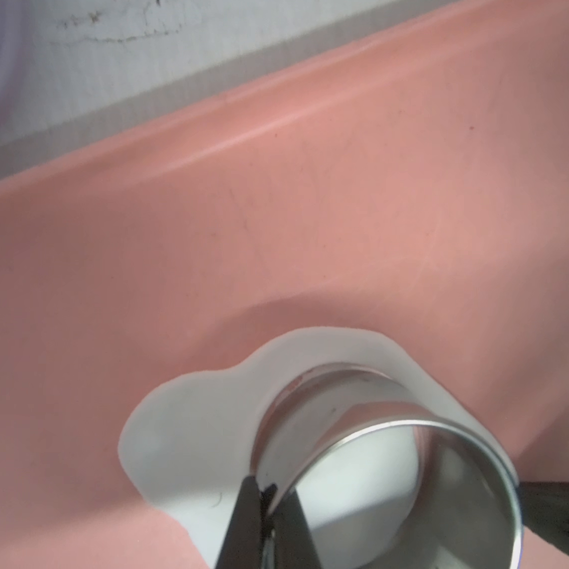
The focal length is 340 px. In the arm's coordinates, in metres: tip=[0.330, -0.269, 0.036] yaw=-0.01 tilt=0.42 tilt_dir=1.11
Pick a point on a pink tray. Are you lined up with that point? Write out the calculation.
Pink tray: pixel (449, 188)
Spot straight below the gripper: (233, 441)
Gap right in the image ≈ 0.076 m
Gap up in the image ≈ 0.080 m
Image right, in the arm's axes = (cos(yaw), sin(yaw)) = (cos(-0.01), sin(-0.01)) = (1.000, -0.010)
Image up, in the arm's axes = (-sin(yaw), cos(yaw)) = (0.010, 1.000)
Move = gap right × image right + gap up × image up = 0.076 × (1.000, -0.010) + 0.080 × (0.010, 1.000) = (0.077, 0.079) m
Goal = tip + move = (0.330, -0.269) + (0.077, 0.079) = (0.407, -0.190) m
Distance to move = √(0.077² + 0.079²) = 0.110 m
Lined up (within 0.02 m)? 0.110 ≥ 0.02, so no
